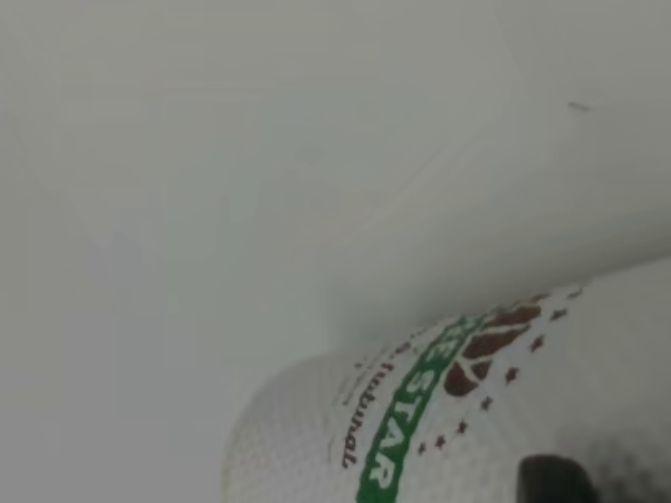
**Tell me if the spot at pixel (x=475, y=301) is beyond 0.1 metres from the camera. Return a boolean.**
true

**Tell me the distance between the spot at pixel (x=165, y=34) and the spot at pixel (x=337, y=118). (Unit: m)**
I'd say 0.067 metres.

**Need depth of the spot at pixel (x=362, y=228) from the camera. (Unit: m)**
Approximately 0.255 metres.

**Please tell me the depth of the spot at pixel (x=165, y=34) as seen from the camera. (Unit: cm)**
Depth: 29.3 centimetres.

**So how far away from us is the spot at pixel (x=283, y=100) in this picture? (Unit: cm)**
I'd say 26.6 centimetres.

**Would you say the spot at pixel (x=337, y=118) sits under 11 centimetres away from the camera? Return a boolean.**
false

